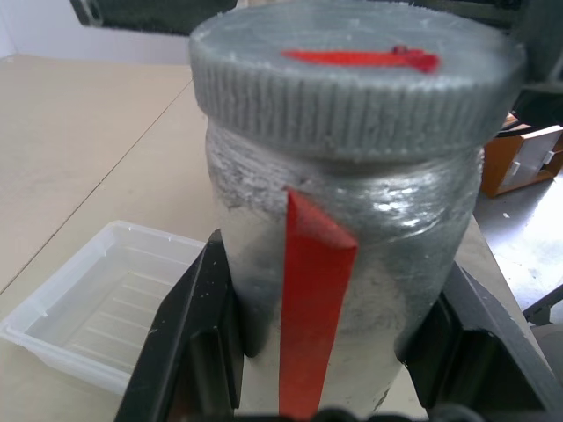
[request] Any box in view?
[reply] yes
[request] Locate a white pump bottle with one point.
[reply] This photo doesn't show any white pump bottle.
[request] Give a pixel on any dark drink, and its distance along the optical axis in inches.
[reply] I don't see the dark drink anywhere in the frame.
